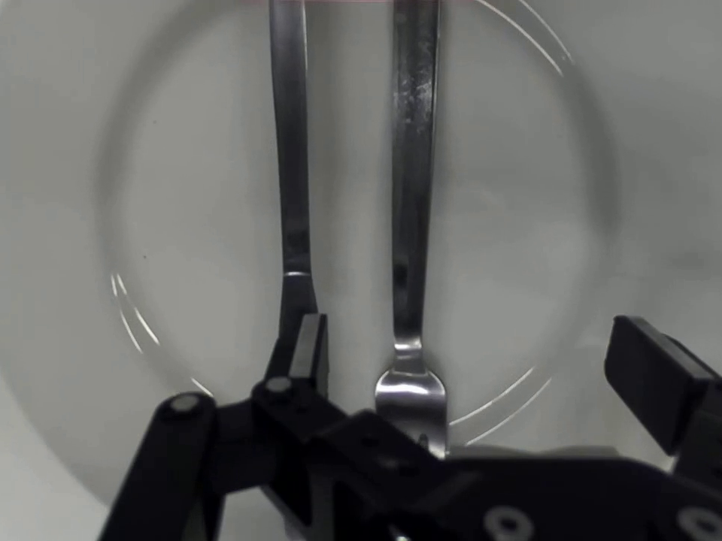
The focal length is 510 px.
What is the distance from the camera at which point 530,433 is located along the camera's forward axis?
0.581 ft

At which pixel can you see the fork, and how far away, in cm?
[414,165], 17.0 cm

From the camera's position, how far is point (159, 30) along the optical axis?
178 millimetres

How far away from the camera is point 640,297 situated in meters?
0.167

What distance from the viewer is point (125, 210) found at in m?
0.187

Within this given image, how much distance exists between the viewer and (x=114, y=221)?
0.613 ft

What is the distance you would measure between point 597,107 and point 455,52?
5.0 centimetres

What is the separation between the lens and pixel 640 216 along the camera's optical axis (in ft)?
0.546

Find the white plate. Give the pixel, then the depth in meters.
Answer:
[34, 188], 0.178 meters

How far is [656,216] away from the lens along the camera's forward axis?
0.165m

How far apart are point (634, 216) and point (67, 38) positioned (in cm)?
19.8

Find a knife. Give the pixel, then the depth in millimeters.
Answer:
(292, 150), 172 millimeters

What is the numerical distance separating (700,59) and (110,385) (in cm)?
22.1

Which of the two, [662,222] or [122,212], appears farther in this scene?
[122,212]

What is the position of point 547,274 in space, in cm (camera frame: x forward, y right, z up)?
(17.5, 6.4, -0.1)

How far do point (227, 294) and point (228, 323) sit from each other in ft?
0.034

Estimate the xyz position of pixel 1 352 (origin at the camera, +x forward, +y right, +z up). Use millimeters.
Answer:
(178, -124, -28)

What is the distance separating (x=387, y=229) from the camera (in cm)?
17.9
